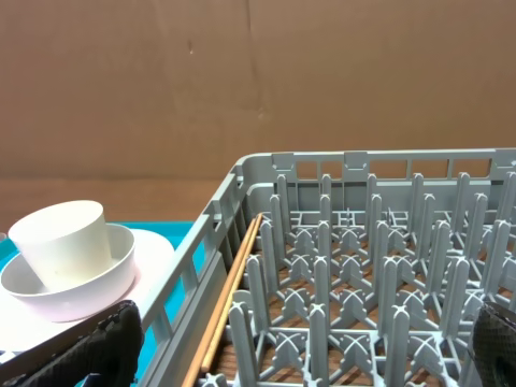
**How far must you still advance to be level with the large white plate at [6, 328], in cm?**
Looks like 16.3 cm.

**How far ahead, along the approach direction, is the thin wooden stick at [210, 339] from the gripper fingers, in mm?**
136 mm or so.

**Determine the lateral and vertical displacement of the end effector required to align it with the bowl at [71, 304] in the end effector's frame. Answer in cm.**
Move 21.5 cm left and 15.3 cm down.

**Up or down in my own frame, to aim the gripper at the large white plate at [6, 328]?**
It's down in the gripper's frame.

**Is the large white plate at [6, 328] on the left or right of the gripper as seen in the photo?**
Left, no doubt.

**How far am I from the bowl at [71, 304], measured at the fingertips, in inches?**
That's about 12.3 in.

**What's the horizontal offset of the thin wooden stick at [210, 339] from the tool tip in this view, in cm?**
About 7.9 cm left.

